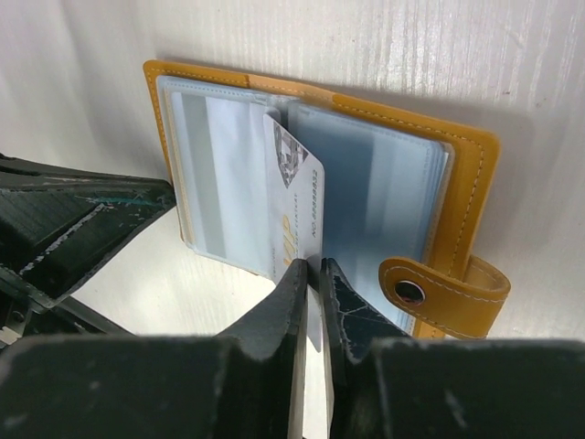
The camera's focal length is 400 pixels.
- Give the 3D distance separating the point at (0, 48) and the point at (90, 72).
- Roughly 0.098 m
- Give the 3D distance separating the point at (219, 91) and the point at (170, 172).
- Roughly 0.074 m
- Give the 3D distance separating the point at (220, 37) and the point at (43, 103).
- Roughly 0.177 m
- So how far away from us is the point at (220, 37) in this picture?
- Roughly 0.162 m
